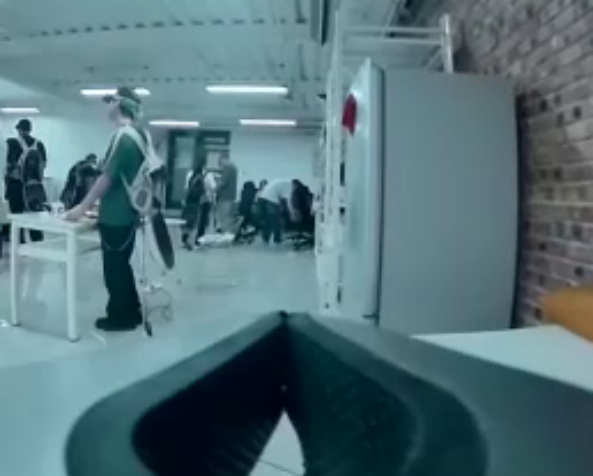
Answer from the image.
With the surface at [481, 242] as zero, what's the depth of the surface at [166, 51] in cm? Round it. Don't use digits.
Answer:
two hundred forty-three centimetres
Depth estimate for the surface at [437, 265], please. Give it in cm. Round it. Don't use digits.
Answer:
one hundred eleven centimetres
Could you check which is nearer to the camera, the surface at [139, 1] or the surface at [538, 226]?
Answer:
the surface at [538, 226]
